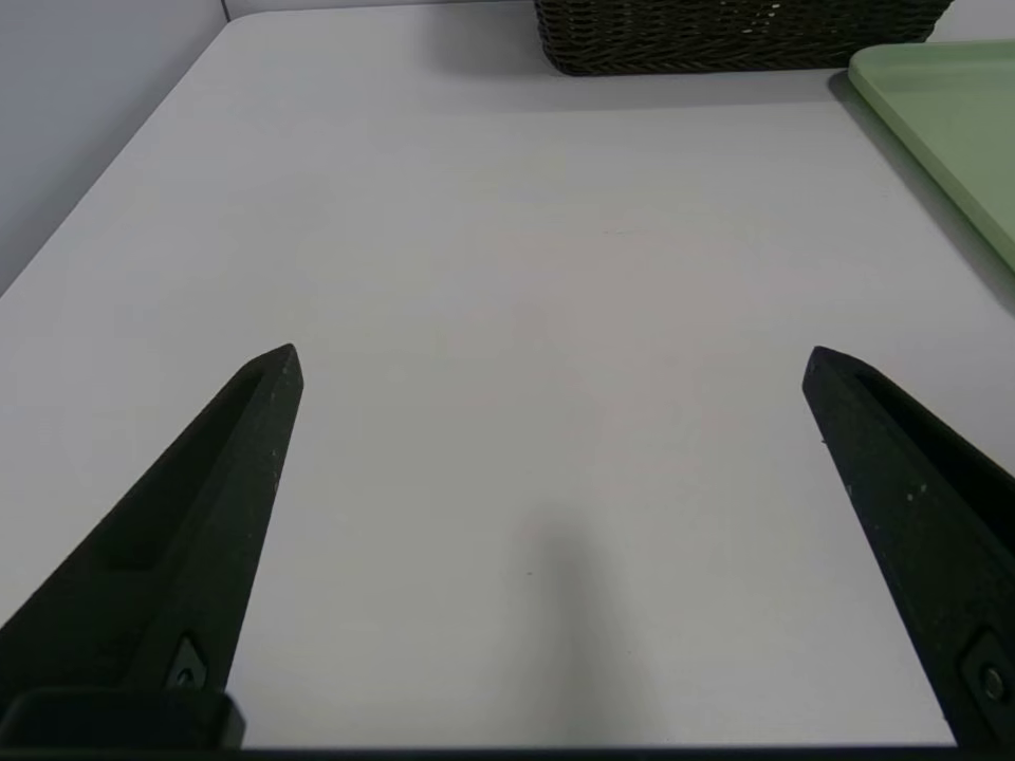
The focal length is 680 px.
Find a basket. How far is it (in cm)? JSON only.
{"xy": [604, 35], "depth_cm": 41.5}
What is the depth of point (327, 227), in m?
0.327
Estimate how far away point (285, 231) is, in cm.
32.5
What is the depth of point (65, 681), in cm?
6.2
